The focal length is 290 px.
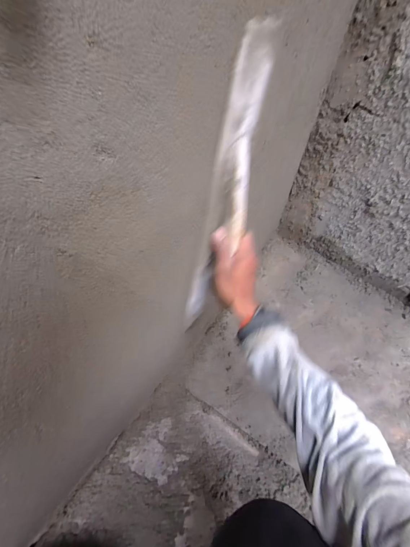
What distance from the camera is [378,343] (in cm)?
81.3

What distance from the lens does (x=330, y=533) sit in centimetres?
29.9

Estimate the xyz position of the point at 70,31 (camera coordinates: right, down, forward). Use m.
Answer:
(-0.070, -0.126, 0.149)

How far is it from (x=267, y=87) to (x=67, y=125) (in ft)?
0.92

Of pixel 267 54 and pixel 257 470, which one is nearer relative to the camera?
pixel 267 54

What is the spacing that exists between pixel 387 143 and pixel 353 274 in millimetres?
413

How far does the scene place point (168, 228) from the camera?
13.40 inches

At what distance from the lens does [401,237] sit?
0.72 metres

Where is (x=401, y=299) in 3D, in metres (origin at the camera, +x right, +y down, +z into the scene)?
(0.586, 0.077, 0.854)

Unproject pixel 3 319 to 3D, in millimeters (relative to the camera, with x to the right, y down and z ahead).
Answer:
(-148, 34, 210)

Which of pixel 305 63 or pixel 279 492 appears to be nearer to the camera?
pixel 305 63

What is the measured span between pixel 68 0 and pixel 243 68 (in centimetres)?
19.2

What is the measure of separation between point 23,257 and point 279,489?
690 mm

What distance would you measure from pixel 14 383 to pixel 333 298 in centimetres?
83.0

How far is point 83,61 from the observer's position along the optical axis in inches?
6.41

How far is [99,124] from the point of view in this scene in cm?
19.3

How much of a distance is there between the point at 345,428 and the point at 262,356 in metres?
0.13

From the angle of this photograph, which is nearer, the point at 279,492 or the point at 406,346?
the point at 279,492

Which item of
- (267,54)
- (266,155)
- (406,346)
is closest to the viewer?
(267,54)

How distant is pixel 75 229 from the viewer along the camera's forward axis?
0.724 feet

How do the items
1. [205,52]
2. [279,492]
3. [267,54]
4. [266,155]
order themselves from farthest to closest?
[279,492] → [266,155] → [267,54] → [205,52]

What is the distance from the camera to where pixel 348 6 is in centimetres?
45.5

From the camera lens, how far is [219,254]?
44.8 centimetres
